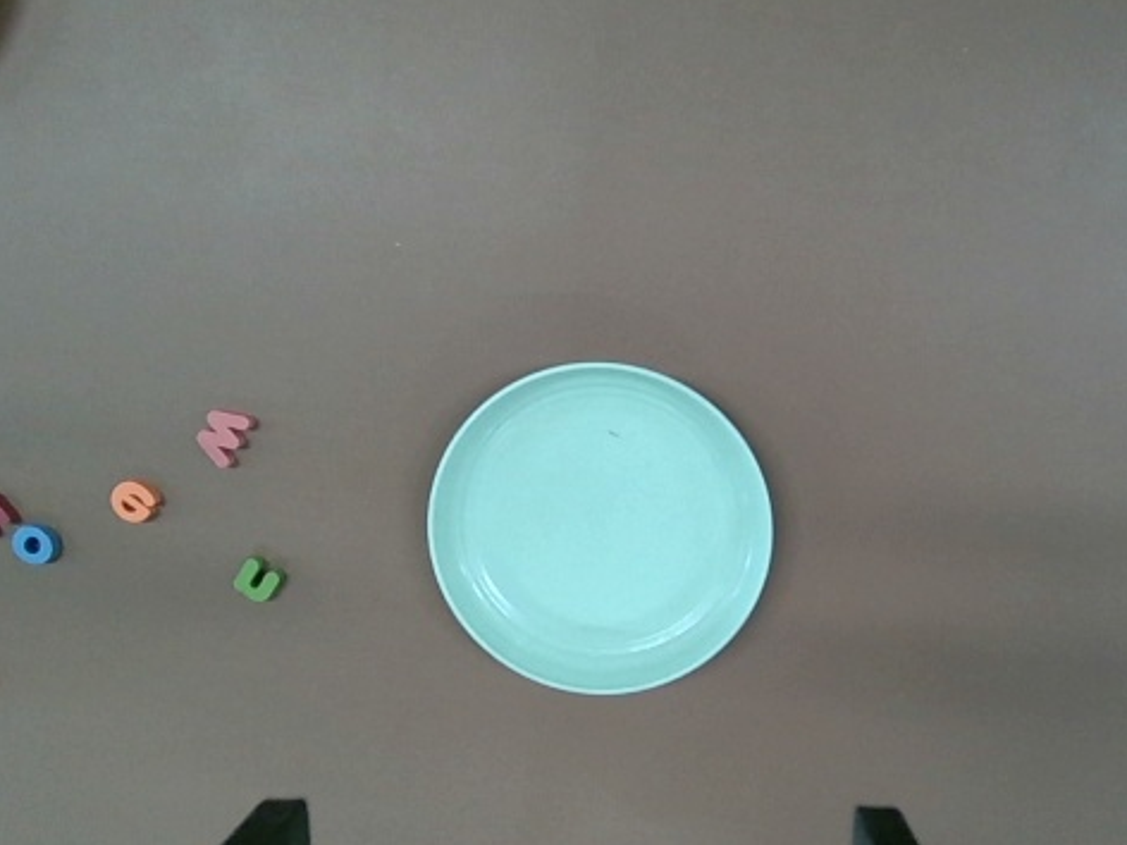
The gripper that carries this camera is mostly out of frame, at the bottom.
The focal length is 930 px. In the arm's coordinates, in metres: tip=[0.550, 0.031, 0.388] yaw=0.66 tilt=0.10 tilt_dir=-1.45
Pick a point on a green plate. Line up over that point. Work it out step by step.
Green plate: at (600, 512)
Where the gripper would land: (659, 459)
Offset right in the picture: about -0.036 m
Offset up in the picture: about -0.032 m
Picture right, in the arm's axes = (cos(yaw), sin(yaw)) = (cos(0.66), sin(0.66)) = (0.790, 0.613)
Picture up, in the arm's axes = (-sin(yaw), cos(yaw)) = (-0.613, 0.790)
Move = offset right * picture right + offset up * picture up = -0.036 * (0.790, 0.613) + (-0.032) * (-0.613, 0.790) = (-0.009, -0.047) m
Goal = tip + move = (0.550, 0.031) + (-0.009, -0.047) = (0.541, -0.016) m
Distance to move = sqrt((-0.009)^2 + (-0.047)^2) = 0.048 m
Lined up before the move (within 0.02 m)? 0.048 >= 0.02, so no
